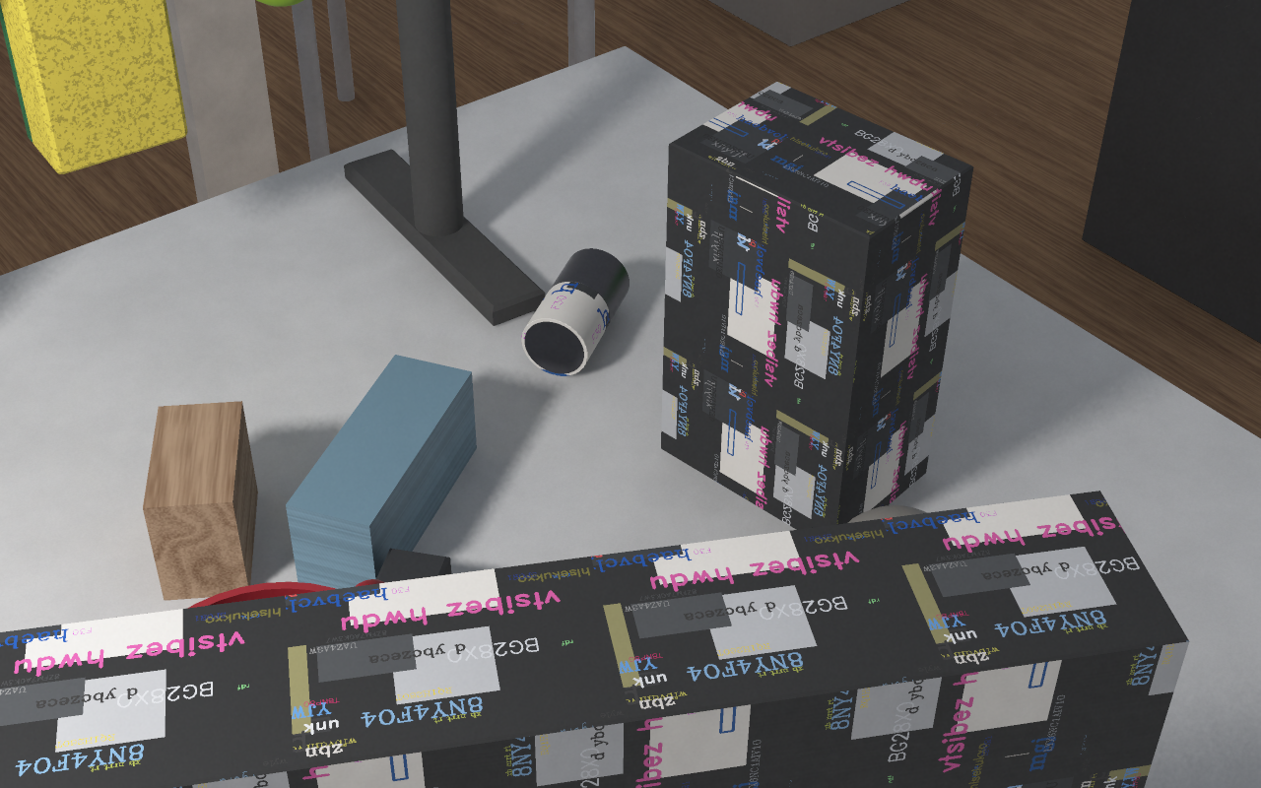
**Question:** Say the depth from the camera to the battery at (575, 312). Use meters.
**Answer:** It's about 0.805 m away.

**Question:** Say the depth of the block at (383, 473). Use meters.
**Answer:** It's about 0.699 m away.

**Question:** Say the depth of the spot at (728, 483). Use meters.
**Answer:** It's about 0.756 m away.

